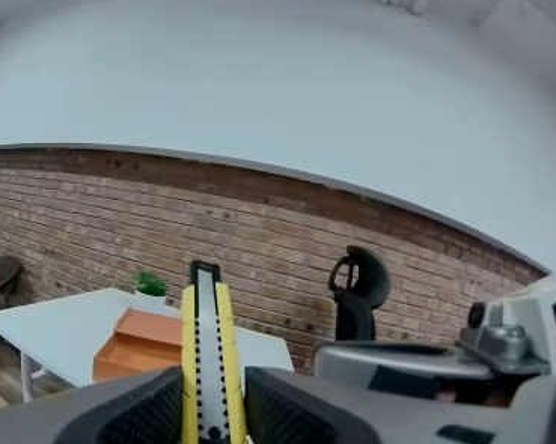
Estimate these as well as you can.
A straight line from the utility knife @ (x=208, y=354) to the surface at (x=237, y=176) would be 103.4cm long.
From the lens, the utility knife @ (x=208, y=354) is about 10.2cm away.
Taking depth into account, the surface at (x=354, y=176) and the surface at (x=83, y=103) are 146.4cm apart.
The range from the camera to the surface at (x=321, y=395) is 7.2cm.
The surface at (x=237, y=176) is at a depth of 108.2cm.
The range from the camera to the surface at (x=354, y=176) is 100.4cm.
The depth at the surface at (x=145, y=206) is 101.4cm.
